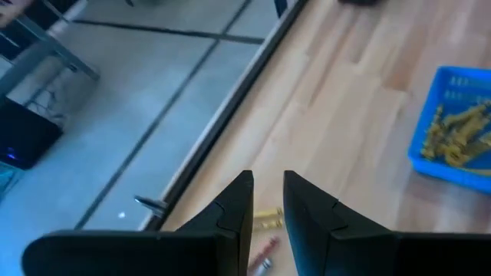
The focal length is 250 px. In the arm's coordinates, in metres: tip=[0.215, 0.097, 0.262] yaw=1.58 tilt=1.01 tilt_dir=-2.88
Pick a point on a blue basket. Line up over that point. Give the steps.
Blue basket: at (461, 87)
Spot straight below the gripper: (334, 269)
Gap right in the image ≈ 0.216 m
Gap up in the image ≈ 0.210 m
Image right, in the arm's axes = (cos(yaw), sin(yaw)) = (cos(1.58), sin(1.58)) = (-0.009, 1.000)
Image up, in the arm's axes = (-sin(yaw), cos(yaw)) = (-1.000, -0.009)
Move = gap right · image right + gap up · image up = 0.216 · (-0.009, 1.000) + 0.210 · (-1.000, -0.009) = (-0.212, 0.214) m
Goal = tip + move = (0.215, 0.097) + (-0.212, 0.214) = (0.003, 0.311) m
Length of the move = √((-0.212)² + 0.214²) = 0.301 m
Already lined up (within 0.02 m)? 0.301 ≥ 0.02, so no
